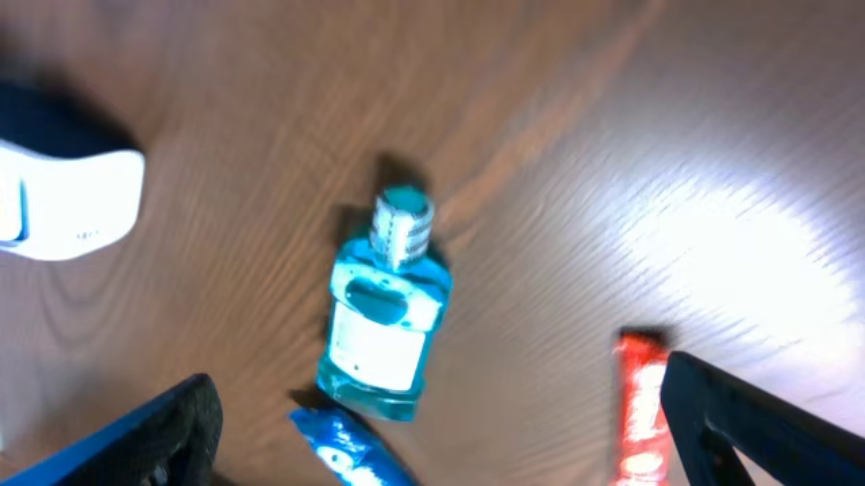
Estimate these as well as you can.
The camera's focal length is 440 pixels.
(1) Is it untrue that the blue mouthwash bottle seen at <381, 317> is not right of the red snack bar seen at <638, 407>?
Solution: no
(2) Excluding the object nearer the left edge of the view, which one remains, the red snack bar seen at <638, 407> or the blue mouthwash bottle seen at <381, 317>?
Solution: the red snack bar
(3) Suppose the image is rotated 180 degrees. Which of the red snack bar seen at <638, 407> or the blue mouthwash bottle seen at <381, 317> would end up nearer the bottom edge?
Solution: the blue mouthwash bottle
